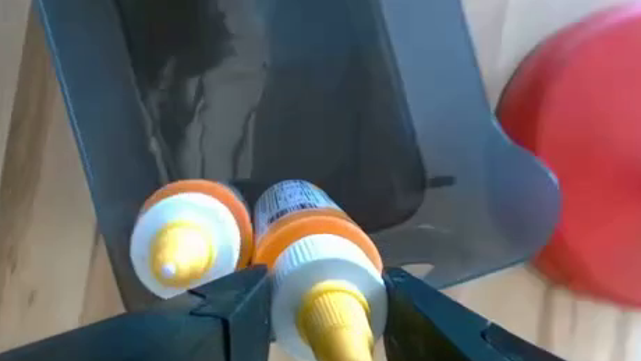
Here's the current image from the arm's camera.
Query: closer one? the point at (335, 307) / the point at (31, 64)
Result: The point at (335, 307)
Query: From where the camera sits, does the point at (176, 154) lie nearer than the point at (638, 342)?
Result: Yes
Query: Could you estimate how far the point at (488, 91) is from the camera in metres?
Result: Roughly 0.235 meters
